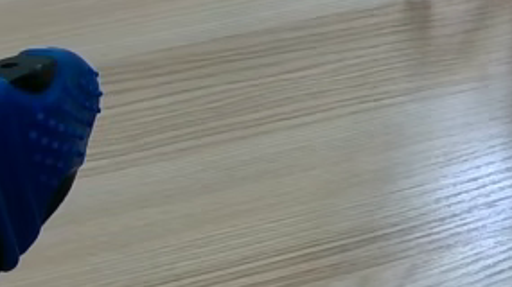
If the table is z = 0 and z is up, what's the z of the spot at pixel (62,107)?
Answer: Relative to the table, the height of the spot at pixel (62,107) is 0.212 meters.
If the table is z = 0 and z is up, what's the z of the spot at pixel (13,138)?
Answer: The spot at pixel (13,138) is 0.216 meters above the table.
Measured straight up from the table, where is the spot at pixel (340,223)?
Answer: The spot at pixel (340,223) is 0.000 meters above the table.
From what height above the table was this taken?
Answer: The lens's height over the table is 0.286 meters.
